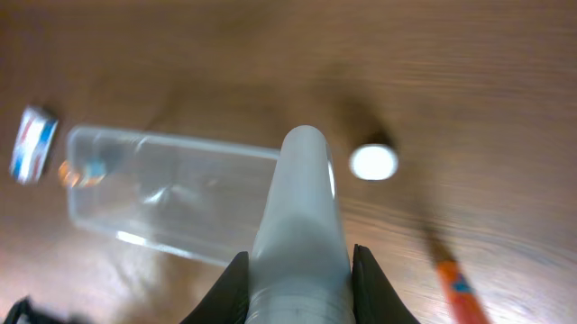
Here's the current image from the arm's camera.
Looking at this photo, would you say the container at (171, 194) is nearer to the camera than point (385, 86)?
No
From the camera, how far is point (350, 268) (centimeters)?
Approximately 8.6 cm
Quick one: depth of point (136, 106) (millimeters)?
Approximately 457 mm
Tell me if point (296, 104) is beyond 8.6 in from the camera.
Yes
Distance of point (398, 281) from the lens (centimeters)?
Approximately 36.0 cm
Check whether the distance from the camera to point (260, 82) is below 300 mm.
No
